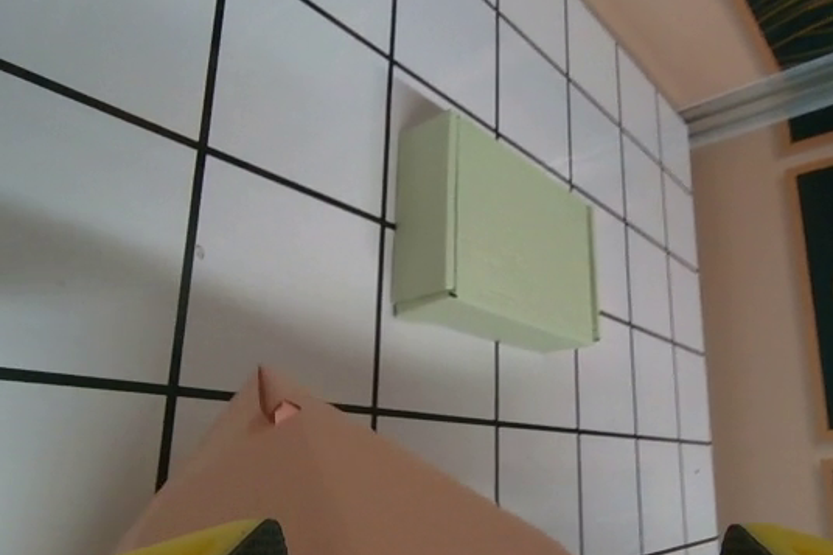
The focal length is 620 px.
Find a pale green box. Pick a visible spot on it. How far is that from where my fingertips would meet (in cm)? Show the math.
Where the fingertips would meet: pixel (503, 550), depth ≈ 9.4 cm
Pale green box: pixel (491, 238), depth ≈ 33.4 cm
Forward = object depth - fingertip depth = 33.4 - 9.4 = 24.0 cm
Right of the fingertips ≈ -0.3 cm
Down from the fingertips ≈ -8.2 cm
Total distance = √(forward² + right² + down²) = √(24.0² + (-0.3)² + (-8.2)²) = 25.4 cm
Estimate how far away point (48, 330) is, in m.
0.200
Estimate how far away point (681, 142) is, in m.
0.751
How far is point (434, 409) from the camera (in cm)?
33.9
